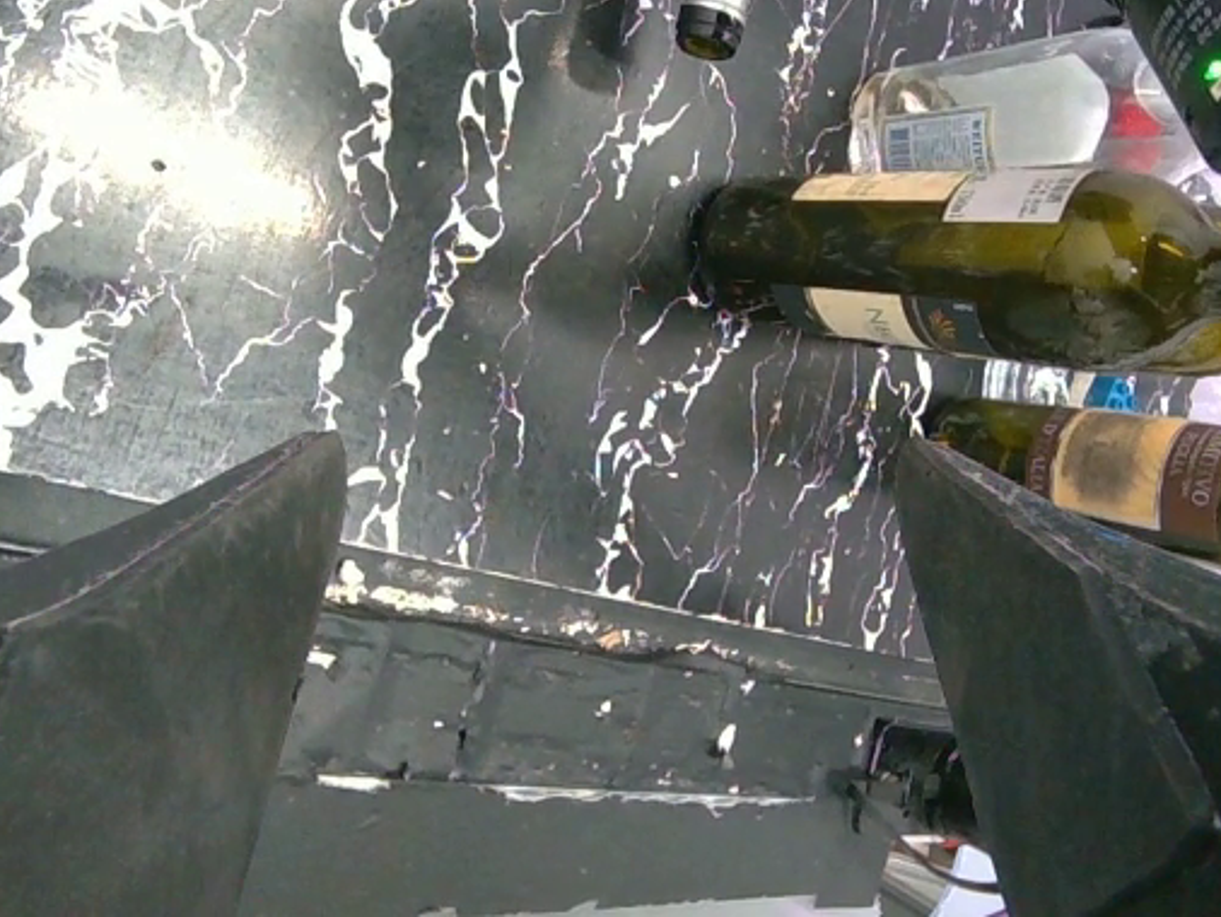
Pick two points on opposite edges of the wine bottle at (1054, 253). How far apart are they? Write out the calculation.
Actual span ≈ 7.1 cm
Opposite edges: (1052, 362), (1057, 169)
Span in the image = √((1057 − 1052)² + (362 − 169)²) = 193 px
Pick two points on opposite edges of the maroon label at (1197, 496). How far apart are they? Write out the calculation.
Actual span ≈ 6.3 cm
Opposite edges: (1195, 548), (1201, 425)
Span in the image = √((1201 − 1195)² + (548 − 425)²) = 123 px
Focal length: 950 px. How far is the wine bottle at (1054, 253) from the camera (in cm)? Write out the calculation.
Distance = focal length × actual span ÷ span in the image = 950 × 7.1 ÷ 193 = 34.9 cm
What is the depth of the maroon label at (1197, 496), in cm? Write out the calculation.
Distance = focal length × actual span ÷ span in the image = 950 × 6.3 ÷ 123 = 48.7 cm
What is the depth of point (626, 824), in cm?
46.1
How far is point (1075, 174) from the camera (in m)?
0.328
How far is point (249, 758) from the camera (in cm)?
11.4
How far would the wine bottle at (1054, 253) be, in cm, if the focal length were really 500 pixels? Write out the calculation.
Distance = focal length × actual span ÷ span in the image = 500 × 7.1 ÷ 193 = 18.4 cm
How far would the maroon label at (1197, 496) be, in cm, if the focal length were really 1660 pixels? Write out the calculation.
Distance = focal length × actual span ÷ span in the image = 1660 × 6.3 ÷ 123 = 85.0 cm
